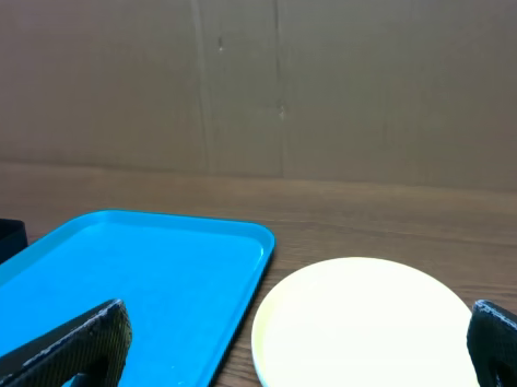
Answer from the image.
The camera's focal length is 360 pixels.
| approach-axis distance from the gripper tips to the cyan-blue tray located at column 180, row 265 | 10 inches |
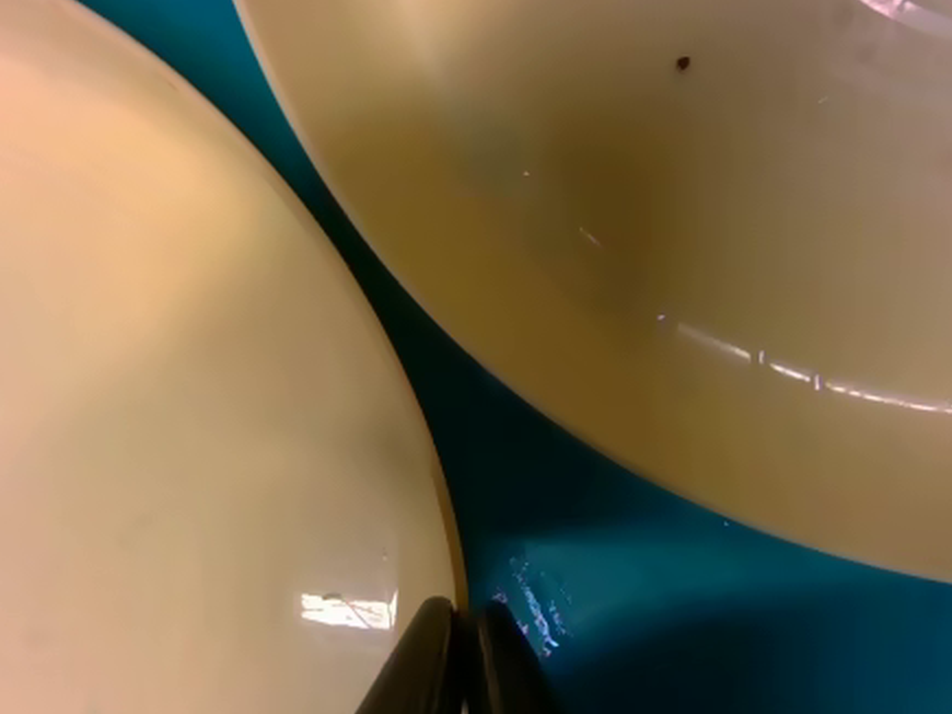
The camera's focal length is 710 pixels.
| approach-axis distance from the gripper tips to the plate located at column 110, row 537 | 1 inch |
